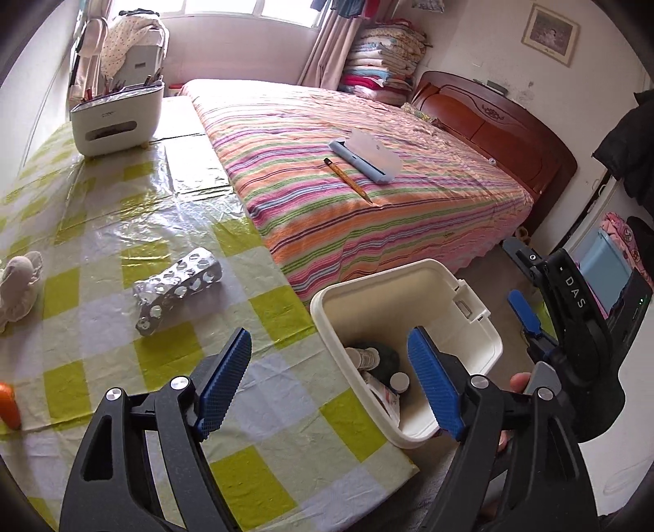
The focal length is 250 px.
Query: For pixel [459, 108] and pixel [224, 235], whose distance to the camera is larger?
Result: pixel [459, 108]
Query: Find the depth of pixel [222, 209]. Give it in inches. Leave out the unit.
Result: 12
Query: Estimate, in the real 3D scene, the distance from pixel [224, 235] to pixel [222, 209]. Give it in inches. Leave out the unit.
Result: 2
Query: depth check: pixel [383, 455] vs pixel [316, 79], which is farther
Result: pixel [316, 79]
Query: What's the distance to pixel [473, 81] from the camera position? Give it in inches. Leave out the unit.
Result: 60
